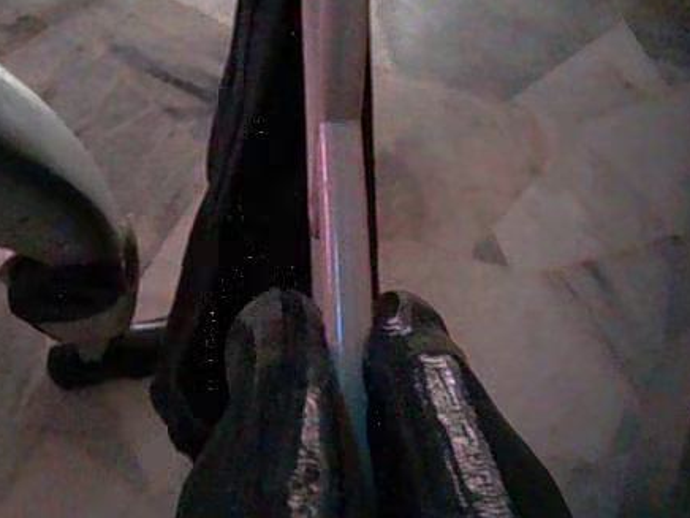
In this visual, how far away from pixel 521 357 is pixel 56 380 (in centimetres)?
56.3

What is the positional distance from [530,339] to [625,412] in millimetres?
143

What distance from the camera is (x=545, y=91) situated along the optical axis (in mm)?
1013

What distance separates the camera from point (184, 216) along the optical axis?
2.631ft

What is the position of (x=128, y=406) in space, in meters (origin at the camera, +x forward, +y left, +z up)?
(0.678, 0.241, -0.164)

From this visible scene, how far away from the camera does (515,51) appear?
104.4 centimetres

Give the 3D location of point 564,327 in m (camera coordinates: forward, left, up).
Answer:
(0.844, -0.283, -0.089)

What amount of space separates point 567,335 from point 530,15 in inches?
22.00

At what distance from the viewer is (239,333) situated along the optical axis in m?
0.080

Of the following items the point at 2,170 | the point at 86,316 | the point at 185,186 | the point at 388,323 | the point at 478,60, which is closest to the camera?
the point at 388,323

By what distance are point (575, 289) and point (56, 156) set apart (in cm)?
72.7

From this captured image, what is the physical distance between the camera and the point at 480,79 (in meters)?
1.007

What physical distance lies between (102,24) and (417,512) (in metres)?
1.030

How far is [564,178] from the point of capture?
3.100ft

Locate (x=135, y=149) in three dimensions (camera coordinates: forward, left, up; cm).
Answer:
(84.3, 28.6, 14.8)

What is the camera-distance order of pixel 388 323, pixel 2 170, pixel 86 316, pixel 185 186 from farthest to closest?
pixel 185 186
pixel 86 316
pixel 2 170
pixel 388 323

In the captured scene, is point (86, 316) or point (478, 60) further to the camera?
point (478, 60)

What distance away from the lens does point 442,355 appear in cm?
7.6

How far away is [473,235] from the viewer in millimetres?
884

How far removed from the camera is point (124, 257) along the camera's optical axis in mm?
414

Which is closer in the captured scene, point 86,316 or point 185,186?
point 86,316

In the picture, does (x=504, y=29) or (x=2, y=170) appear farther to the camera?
(x=504, y=29)

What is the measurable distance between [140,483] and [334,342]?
0.641 meters
